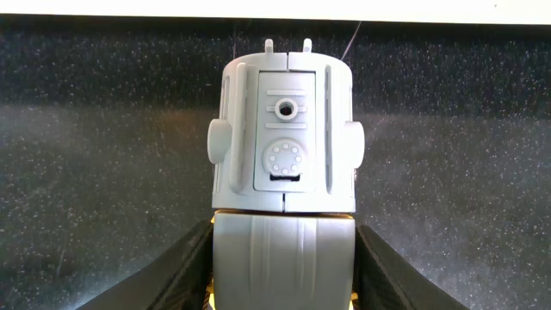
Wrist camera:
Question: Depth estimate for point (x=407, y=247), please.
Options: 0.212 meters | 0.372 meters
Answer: 0.212 meters

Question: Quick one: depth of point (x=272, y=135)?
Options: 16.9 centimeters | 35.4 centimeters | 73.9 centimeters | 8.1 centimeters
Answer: 8.1 centimeters

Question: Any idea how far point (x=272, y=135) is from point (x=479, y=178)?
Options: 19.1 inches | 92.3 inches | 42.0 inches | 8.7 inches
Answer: 8.7 inches

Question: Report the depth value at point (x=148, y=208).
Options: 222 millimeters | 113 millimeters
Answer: 222 millimeters

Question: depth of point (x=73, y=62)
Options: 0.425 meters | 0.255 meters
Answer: 0.255 meters

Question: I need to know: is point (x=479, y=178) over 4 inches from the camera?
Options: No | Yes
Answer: Yes

